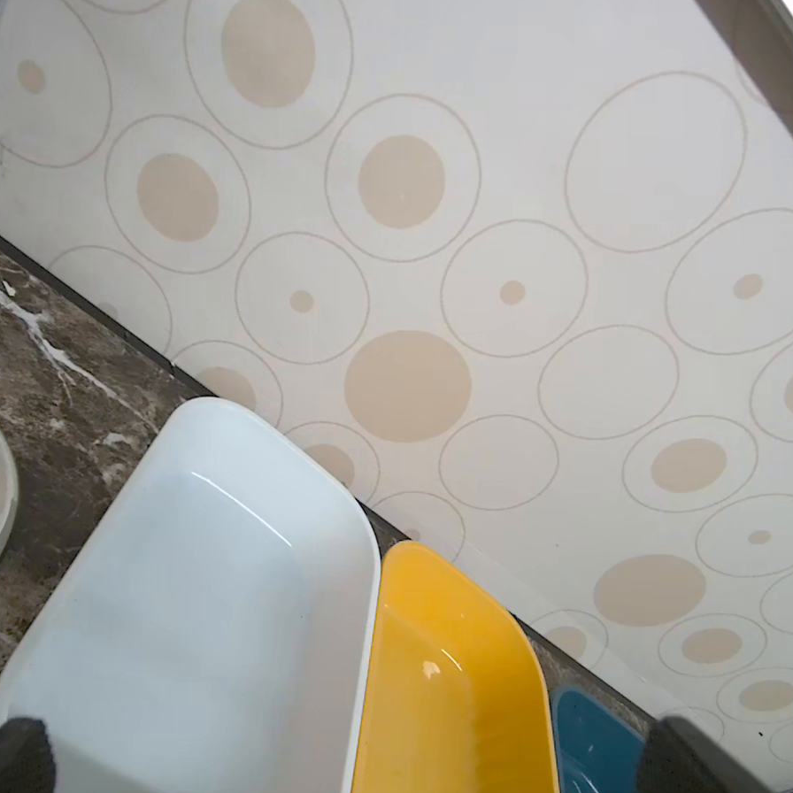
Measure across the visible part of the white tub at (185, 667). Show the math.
True size ≈ 16.2 cm
Opposite edges: (50, 597), (355, 750)
Size in the image = √((355 - 50)² + (750 - 597)²) = 341 px
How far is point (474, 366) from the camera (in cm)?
47.9
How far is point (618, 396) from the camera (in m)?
0.479
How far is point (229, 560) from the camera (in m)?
0.393
